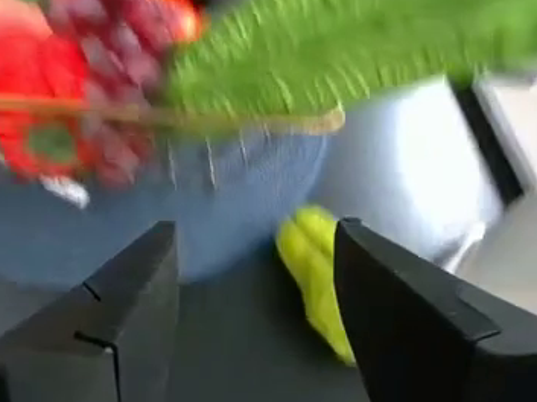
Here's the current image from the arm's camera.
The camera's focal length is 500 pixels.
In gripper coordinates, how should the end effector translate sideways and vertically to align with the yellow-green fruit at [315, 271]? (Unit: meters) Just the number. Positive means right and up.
[0.047, -0.108]

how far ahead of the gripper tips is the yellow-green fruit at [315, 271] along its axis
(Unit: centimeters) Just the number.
15.6

